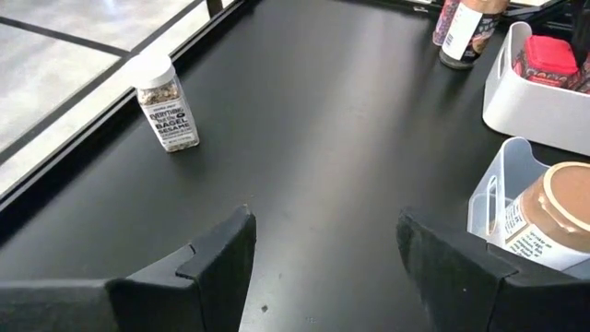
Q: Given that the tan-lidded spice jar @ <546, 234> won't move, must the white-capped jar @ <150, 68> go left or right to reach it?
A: Right.
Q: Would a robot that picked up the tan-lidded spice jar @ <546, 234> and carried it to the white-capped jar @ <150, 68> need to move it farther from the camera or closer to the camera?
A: Farther.
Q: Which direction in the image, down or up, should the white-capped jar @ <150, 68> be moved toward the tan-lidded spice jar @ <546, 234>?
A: Down.
